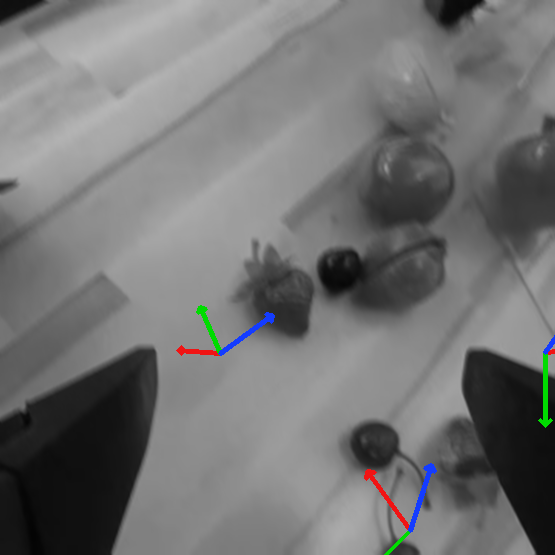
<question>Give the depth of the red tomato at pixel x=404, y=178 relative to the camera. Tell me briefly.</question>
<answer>That's 27.4 centimetres.</answer>
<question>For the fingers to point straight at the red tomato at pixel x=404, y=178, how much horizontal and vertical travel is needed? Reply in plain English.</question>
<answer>6.4 centimetres to the right and 1.6 centimetres up in the gripper frame.</answer>
